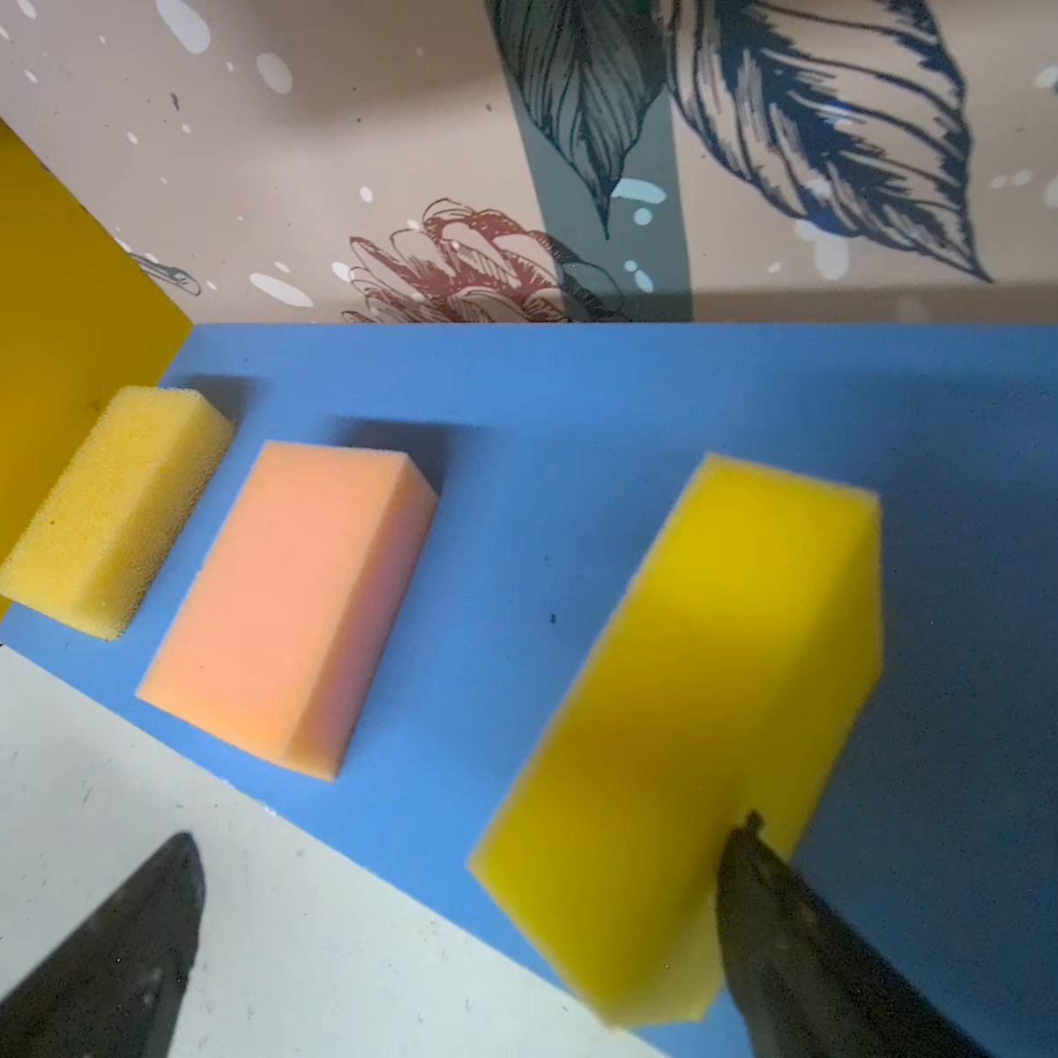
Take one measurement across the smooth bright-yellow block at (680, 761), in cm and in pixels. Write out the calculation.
Physical size ≈ 9.0 cm
Edge pixels: (564, 981), (828, 483)
Apparent size = √((828 - 564)² + (981 - 483)²) = 564 px
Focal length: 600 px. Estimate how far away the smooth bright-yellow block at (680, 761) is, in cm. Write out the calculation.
Distance from the camera = focal length · physical size / apparent size = 600 · 9.0 / 564 = 9.6 cm
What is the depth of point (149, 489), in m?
0.267
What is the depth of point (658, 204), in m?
0.335
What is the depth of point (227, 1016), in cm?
31.3
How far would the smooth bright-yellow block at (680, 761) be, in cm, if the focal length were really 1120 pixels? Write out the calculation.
Distance from the camera = focal length · physical size / apparent size = 1120 · 9.0 / 564 = 17.9 cm
